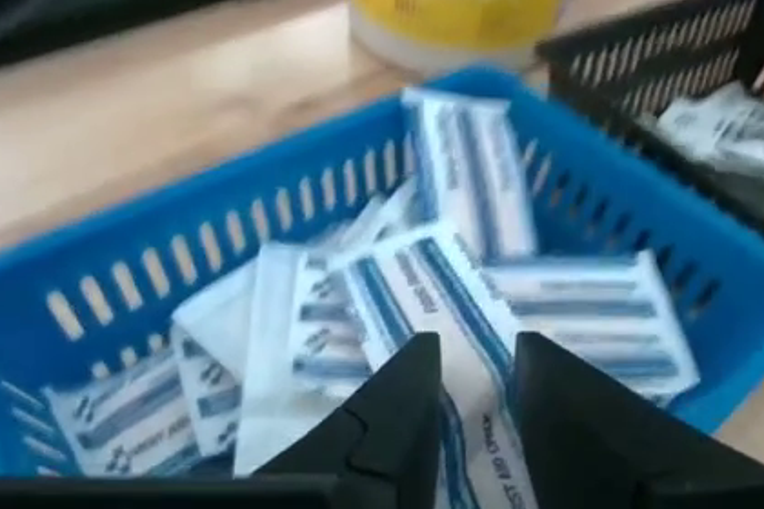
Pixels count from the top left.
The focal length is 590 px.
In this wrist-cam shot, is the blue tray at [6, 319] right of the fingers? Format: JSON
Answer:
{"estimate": false}
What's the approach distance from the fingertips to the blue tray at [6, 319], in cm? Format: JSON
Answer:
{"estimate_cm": 1.6}
